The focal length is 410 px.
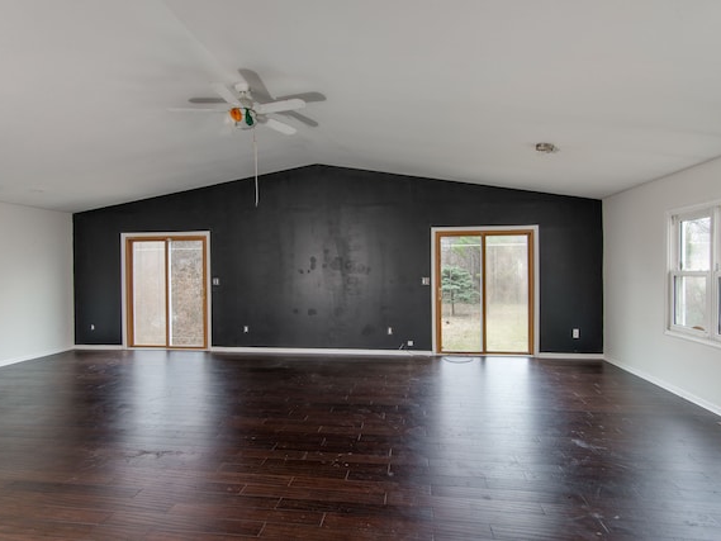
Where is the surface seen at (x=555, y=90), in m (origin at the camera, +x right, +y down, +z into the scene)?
(1.35, -1.25, 2.90)

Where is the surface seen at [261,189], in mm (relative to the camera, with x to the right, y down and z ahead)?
(-1647, -1346, 6790)

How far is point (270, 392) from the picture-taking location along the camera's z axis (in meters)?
4.50

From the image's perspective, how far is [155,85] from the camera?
10.7 feet

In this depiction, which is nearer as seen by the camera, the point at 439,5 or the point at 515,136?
the point at 439,5

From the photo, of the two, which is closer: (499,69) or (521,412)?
(499,69)

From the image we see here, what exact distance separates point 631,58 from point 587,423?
2807 mm

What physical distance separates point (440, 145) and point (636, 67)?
2.29 metres

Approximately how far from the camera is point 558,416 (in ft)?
12.3

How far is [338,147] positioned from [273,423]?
3.53m

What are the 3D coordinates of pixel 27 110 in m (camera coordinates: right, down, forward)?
(-2.75, -1.32, 3.31)

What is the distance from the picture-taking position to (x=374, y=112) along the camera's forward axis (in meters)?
3.85

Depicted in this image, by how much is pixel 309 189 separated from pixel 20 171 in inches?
147

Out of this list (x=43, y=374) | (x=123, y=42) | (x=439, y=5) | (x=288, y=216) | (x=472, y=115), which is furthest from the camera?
(x=288, y=216)

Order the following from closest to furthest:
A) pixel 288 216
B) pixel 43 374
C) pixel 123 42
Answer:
pixel 123 42 → pixel 43 374 → pixel 288 216

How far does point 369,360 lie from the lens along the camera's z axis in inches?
239

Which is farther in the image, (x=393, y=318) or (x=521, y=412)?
(x=393, y=318)

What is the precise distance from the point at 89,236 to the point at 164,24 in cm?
573

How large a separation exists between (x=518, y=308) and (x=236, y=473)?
490cm

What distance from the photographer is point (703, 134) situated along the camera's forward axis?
3.28 meters

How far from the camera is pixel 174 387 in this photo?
4.67 m

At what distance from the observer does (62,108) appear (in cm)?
337

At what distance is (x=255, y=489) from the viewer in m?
2.49
